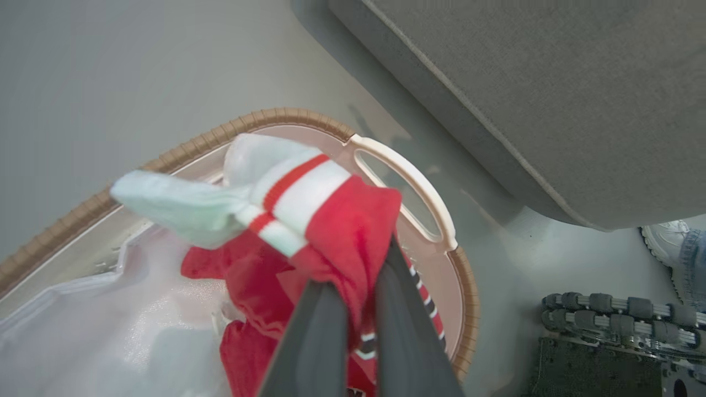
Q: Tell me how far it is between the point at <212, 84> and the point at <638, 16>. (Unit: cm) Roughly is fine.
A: I get 42 centimeters.
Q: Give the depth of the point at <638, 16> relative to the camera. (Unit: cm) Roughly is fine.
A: 18 centimeters or so.
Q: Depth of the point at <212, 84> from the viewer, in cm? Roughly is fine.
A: Roughly 34 centimeters from the viewpoint.
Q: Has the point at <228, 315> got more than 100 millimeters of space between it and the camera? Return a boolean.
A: True
